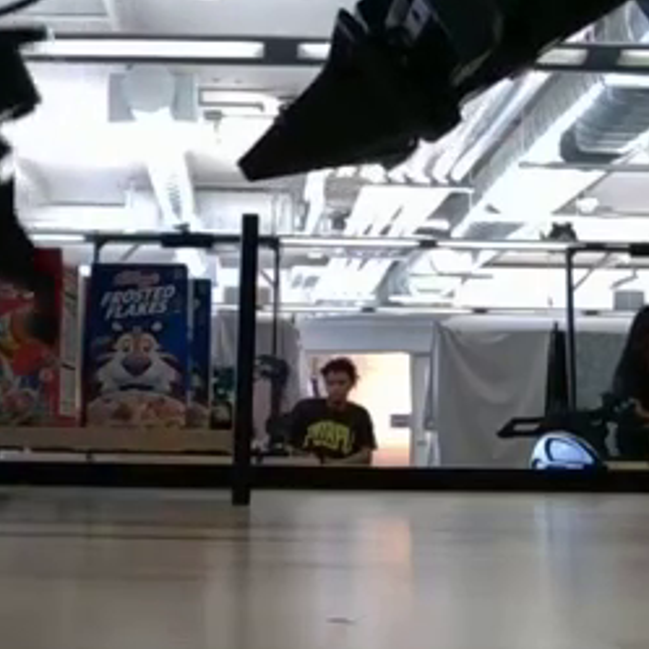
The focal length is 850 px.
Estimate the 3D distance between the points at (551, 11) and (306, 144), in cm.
11.9
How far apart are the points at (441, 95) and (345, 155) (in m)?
0.080
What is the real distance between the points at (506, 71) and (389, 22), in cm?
6.2
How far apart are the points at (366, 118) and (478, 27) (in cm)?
7.9
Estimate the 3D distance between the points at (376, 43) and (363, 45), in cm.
0.6
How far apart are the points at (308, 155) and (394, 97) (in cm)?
4.6
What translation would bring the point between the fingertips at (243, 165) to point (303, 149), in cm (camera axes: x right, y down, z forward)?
2.7, -0.4, -1.3
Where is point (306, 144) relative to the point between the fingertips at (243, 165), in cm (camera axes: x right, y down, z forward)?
2.8, -0.6, -1.4
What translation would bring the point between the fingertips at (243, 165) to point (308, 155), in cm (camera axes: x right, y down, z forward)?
2.9, -0.2, -1.3
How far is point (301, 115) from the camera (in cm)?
37.9
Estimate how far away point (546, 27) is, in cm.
36.8
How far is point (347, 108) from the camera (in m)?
0.378
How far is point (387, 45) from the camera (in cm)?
35.4
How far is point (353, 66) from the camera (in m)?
0.372
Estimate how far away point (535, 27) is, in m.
0.368
